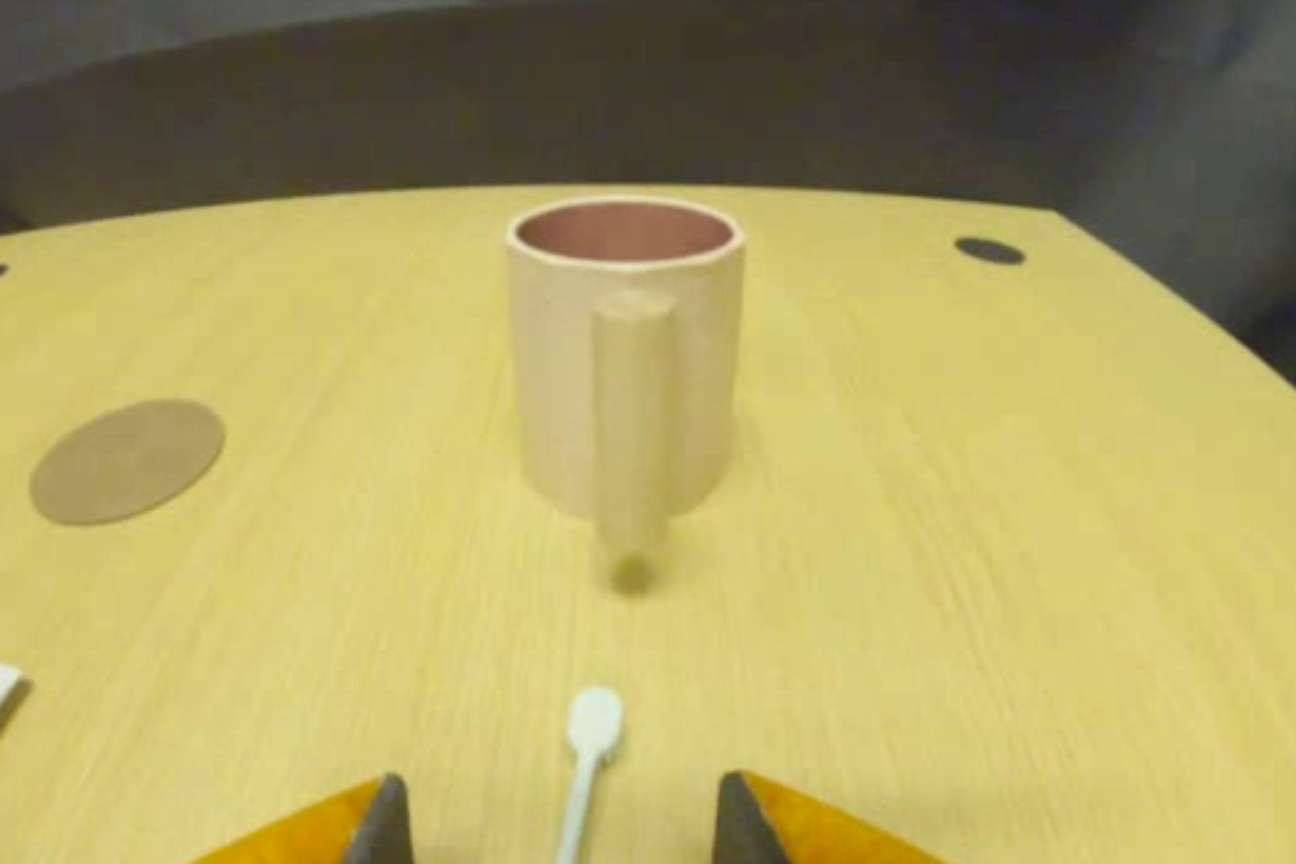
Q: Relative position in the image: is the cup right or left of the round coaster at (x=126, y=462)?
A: right
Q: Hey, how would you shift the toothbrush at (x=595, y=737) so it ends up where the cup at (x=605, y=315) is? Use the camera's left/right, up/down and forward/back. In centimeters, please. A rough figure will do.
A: 0 cm right; 13 cm up; 1 cm forward
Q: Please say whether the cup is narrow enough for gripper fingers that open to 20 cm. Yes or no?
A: yes
